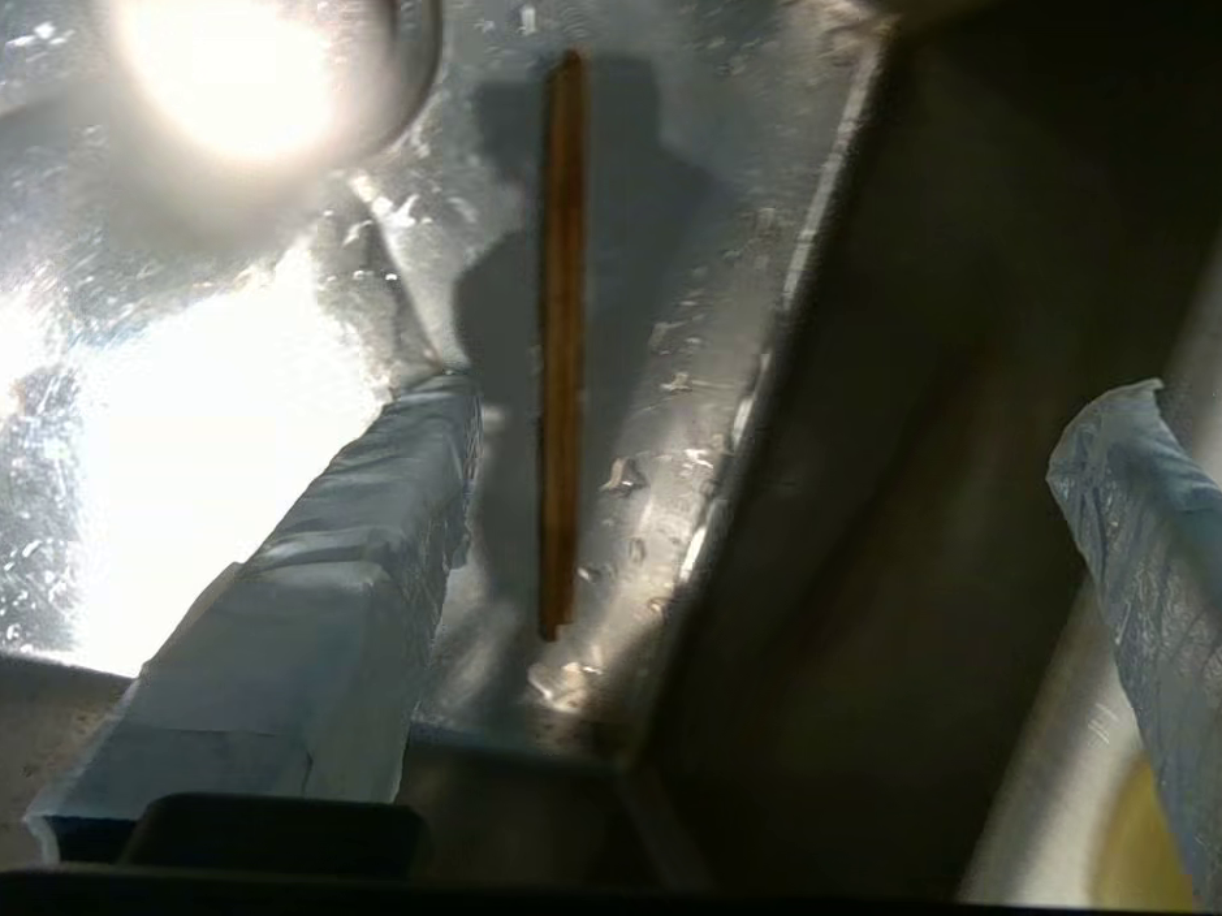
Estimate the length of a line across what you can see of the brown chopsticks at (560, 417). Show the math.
Physical size ≈ 24.8 cm
Edge pixels: (556, 637), (567, 51)
Size in pixels = √((567 − 556)² + (637 − 51)²) = 586 px
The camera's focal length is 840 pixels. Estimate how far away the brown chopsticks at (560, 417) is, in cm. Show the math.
Distance = focal length × physical size / size in pixels = 840 × 24.8 / 586 = 35.5 cm
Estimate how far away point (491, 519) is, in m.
0.367
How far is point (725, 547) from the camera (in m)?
0.389
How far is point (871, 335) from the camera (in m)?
0.333
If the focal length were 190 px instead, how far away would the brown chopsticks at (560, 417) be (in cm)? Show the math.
Distance = focal length × physical size / size in pixels = 190 × 24.8 / 586 = 8.0 cm
